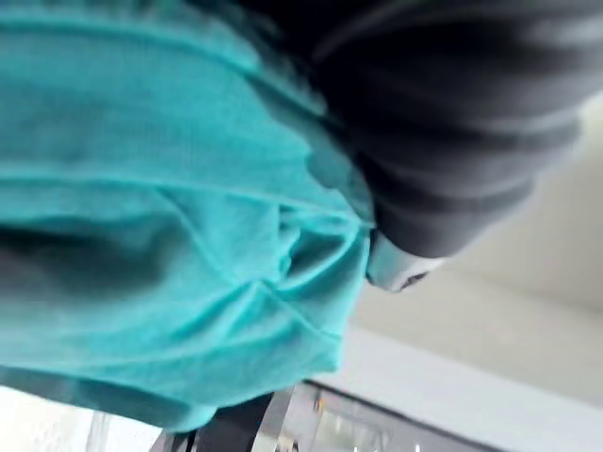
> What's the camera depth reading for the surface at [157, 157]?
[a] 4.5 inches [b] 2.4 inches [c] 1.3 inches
b
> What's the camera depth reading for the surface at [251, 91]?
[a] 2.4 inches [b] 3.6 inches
a
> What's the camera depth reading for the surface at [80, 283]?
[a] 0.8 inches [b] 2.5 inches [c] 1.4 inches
b
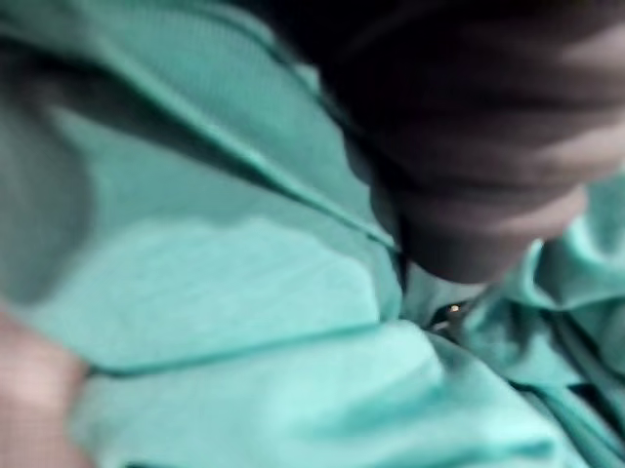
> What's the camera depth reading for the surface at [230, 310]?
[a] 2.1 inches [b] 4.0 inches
a
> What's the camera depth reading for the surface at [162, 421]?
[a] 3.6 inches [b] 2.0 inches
b
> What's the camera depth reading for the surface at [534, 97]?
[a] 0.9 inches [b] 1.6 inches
b
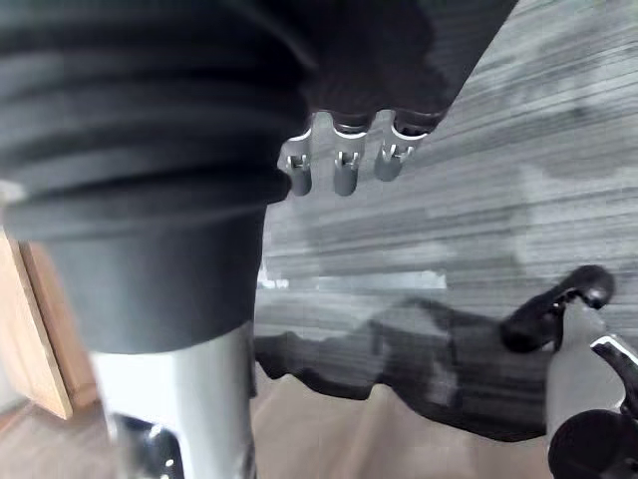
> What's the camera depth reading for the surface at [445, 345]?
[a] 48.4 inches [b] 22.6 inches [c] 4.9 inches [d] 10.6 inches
b
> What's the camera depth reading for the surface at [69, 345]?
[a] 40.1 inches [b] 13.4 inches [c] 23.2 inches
c
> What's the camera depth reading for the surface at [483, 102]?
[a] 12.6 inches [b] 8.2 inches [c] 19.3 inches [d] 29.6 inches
c
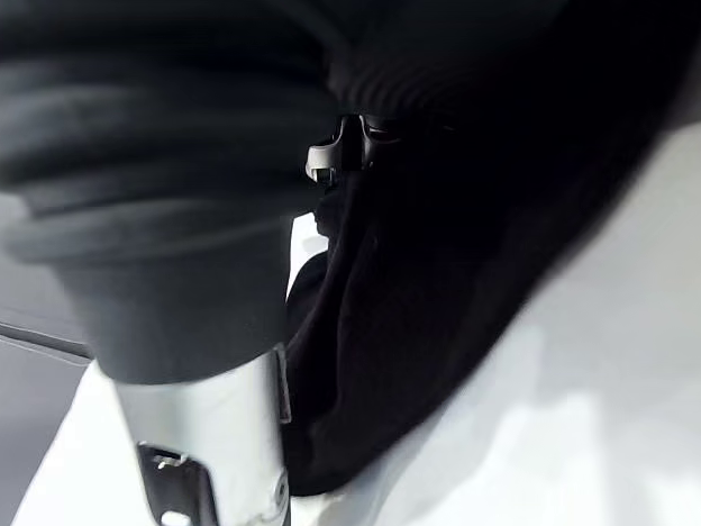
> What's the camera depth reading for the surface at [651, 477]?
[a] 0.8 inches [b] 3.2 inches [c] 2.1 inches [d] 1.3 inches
c
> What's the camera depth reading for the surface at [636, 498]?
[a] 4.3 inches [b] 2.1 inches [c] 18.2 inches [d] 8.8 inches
b
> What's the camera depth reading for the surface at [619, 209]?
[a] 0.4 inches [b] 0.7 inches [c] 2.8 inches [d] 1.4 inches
c
